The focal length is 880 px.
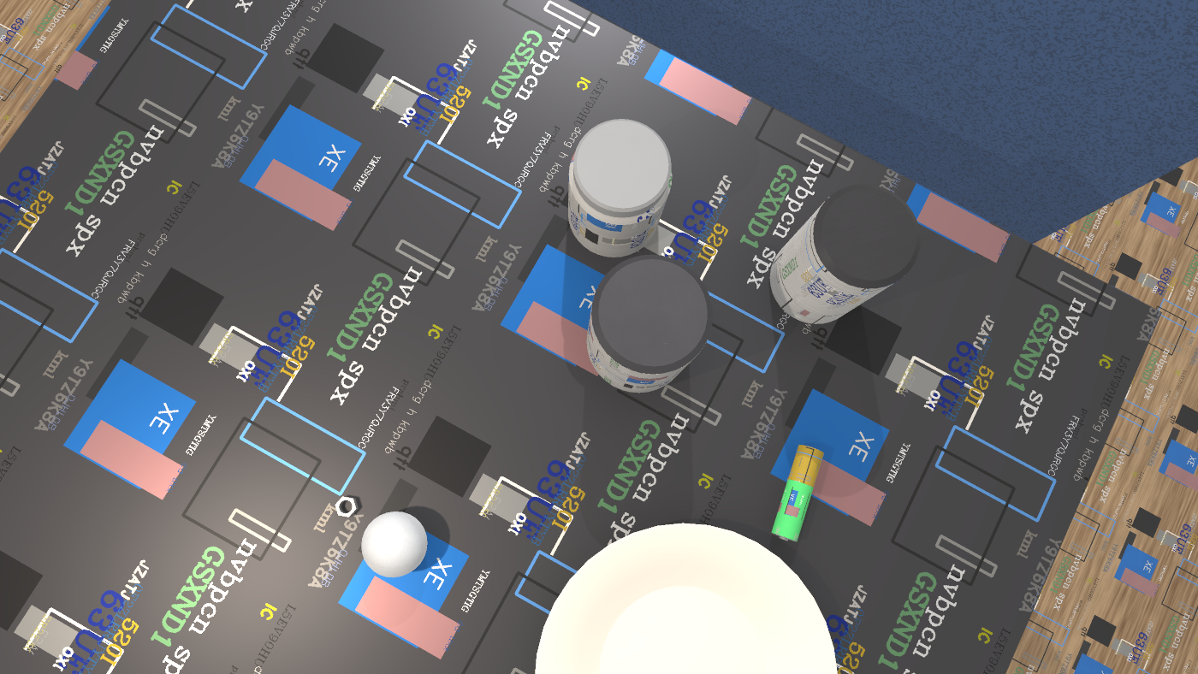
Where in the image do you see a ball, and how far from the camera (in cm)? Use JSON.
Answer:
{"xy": [394, 544], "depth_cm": 56.3}

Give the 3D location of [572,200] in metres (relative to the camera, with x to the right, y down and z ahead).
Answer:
(-0.018, -0.090, 0.580)

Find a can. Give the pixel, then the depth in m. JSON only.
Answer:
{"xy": [648, 322], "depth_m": 0.526}

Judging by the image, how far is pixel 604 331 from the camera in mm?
524

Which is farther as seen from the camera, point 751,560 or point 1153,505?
point 1153,505

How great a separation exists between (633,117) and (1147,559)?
1276 millimetres

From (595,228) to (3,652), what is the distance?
48.3 centimetres

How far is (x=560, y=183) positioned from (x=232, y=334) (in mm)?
260

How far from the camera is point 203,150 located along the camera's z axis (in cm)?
64.8

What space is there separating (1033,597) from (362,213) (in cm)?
55.3

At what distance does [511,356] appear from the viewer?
63.0 cm

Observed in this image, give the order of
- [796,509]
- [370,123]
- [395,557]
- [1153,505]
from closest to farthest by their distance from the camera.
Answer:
[395,557] → [796,509] → [370,123] → [1153,505]

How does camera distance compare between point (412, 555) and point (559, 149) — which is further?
point (559, 149)

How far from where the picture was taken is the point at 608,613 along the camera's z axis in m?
0.596

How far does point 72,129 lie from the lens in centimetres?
64.6

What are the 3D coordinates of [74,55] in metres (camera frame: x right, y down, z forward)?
(-0.393, -0.211, 0.656)

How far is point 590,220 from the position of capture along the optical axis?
1.877 ft

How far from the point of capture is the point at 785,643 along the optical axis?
1.948 feet

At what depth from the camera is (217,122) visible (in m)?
0.652
